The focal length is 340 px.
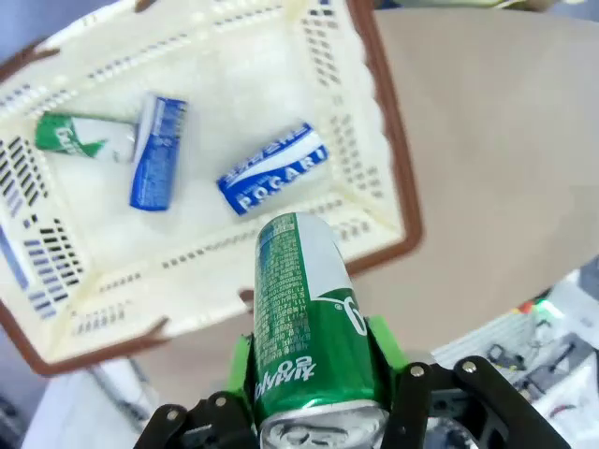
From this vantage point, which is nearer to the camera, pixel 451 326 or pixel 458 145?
pixel 458 145

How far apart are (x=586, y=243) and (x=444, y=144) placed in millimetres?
632

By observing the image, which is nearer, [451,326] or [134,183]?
[134,183]

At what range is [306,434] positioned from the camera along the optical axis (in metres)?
0.103

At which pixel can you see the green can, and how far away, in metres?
(304, 323), 0.127 metres

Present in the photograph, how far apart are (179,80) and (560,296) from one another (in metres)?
1.096

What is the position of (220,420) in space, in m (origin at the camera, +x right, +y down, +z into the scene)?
(-0.024, 0.062, 0.098)

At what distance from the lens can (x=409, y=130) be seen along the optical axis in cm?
45.1

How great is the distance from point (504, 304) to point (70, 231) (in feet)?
2.678

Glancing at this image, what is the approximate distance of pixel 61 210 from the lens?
36.7 centimetres

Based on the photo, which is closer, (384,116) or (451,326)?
(384,116)

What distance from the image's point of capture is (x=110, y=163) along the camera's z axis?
1.216 feet

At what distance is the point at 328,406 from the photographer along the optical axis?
0.326ft

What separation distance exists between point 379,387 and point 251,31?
394 mm

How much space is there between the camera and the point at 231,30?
35.1 cm

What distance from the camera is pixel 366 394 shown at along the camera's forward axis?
4.04 inches

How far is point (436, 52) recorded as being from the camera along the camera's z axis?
1.383ft

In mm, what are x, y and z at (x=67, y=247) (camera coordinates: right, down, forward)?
(-293, 20, 370)
